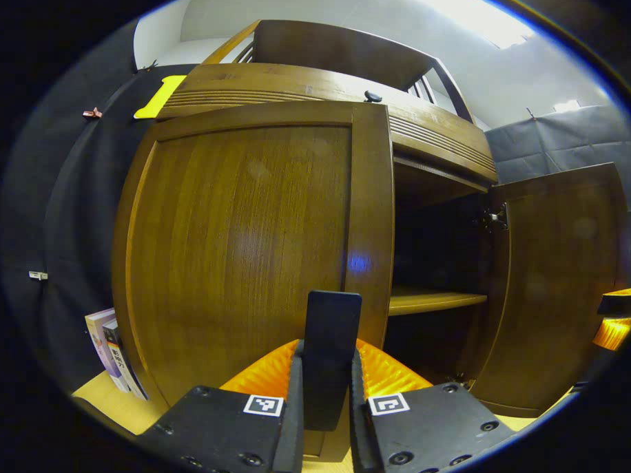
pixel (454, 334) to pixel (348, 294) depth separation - 23.9cm
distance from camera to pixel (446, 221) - 45.7cm
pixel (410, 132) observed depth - 26.4cm
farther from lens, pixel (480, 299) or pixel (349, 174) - pixel (480, 299)
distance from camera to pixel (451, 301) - 29.7cm
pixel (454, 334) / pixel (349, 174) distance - 43.6cm
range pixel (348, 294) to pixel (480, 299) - 35.6cm
